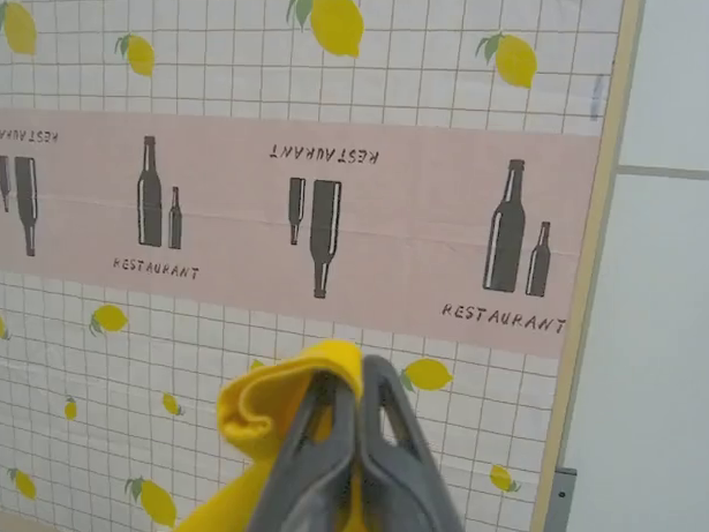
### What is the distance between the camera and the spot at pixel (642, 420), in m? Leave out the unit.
0.948

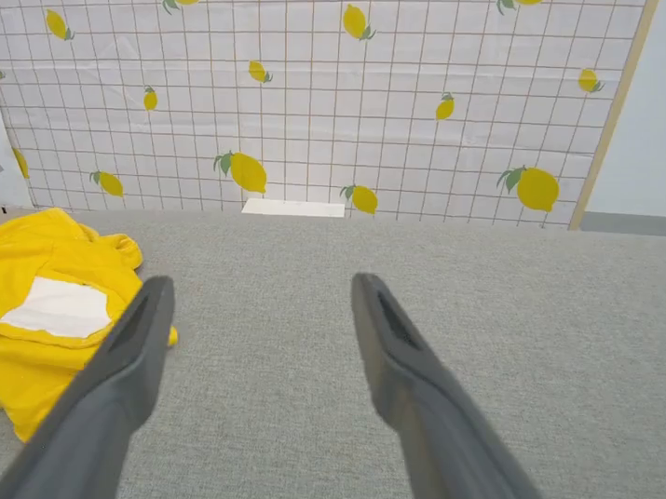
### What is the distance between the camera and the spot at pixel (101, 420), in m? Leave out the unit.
0.064

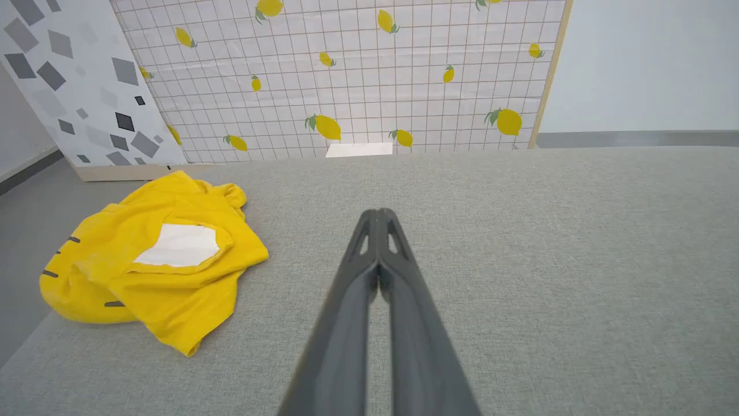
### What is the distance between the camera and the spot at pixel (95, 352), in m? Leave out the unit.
0.228

